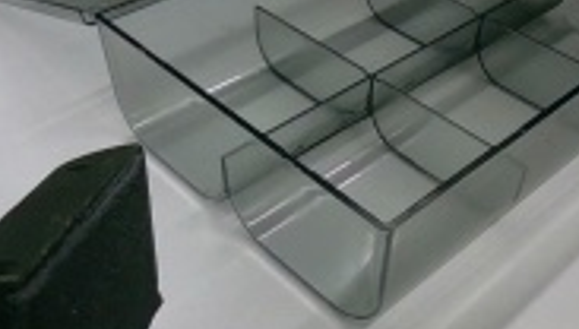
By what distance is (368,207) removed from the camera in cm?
21.4

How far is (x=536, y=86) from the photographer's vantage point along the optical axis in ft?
0.85

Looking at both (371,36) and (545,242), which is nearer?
(545,242)

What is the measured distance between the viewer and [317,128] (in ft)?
0.78

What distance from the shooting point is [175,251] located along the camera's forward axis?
20.6 cm

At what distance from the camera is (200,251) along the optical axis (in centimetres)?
20.6

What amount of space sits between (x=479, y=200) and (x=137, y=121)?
0.380 ft

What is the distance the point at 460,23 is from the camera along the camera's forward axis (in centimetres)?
26.8

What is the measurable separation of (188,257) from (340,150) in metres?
0.06

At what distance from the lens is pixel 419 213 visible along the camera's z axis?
0.510ft

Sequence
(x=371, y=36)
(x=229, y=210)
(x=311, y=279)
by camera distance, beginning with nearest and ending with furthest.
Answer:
(x=311, y=279) < (x=229, y=210) < (x=371, y=36)

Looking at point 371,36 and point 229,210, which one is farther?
point 371,36

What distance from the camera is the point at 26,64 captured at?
0.920 feet

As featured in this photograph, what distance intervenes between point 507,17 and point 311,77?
82mm

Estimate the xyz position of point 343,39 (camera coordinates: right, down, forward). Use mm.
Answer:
(23, -51, 287)

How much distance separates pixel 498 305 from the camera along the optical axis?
7.38 inches

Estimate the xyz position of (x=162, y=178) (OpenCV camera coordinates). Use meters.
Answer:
(-0.041, 0.005, 0.231)

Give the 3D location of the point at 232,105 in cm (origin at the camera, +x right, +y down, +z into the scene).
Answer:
(-2.0, -2.1, 25.6)

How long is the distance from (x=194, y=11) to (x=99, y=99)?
5.1 cm

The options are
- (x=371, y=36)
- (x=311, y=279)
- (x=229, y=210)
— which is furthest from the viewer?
(x=371, y=36)

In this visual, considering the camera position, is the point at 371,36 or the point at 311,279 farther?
the point at 371,36

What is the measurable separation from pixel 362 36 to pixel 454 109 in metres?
0.06
